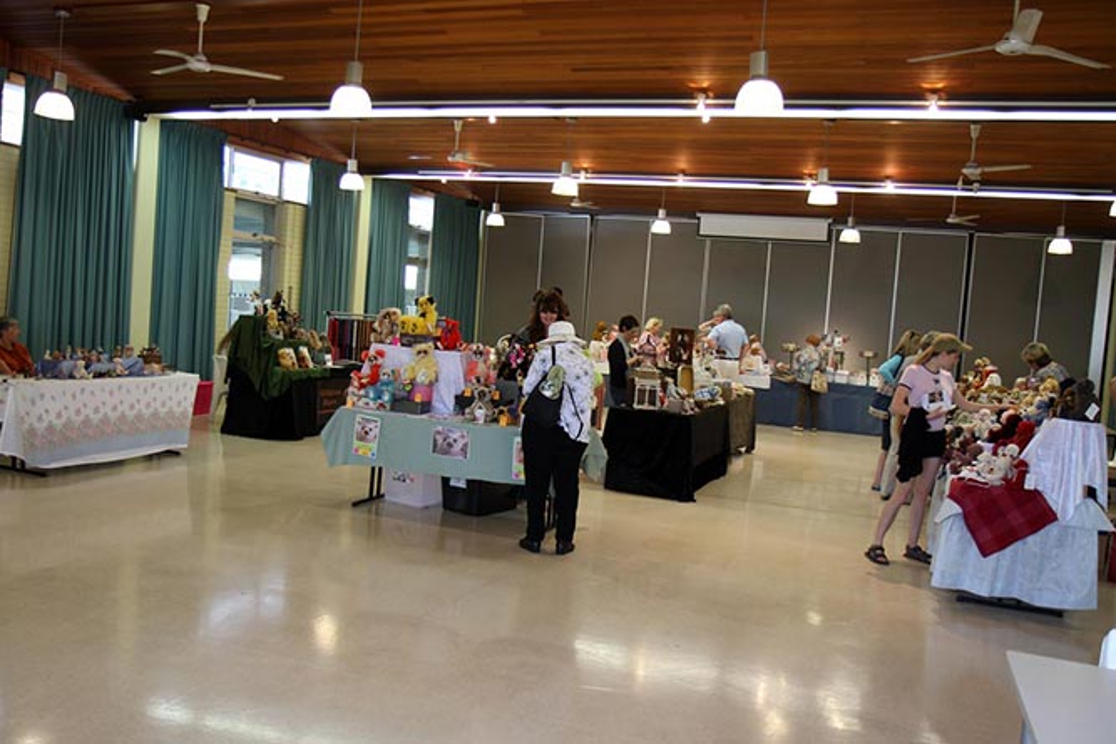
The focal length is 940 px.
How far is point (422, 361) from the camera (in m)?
5.848
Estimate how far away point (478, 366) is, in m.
5.957
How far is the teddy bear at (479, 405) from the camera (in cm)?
565.2
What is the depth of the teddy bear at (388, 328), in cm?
774.4
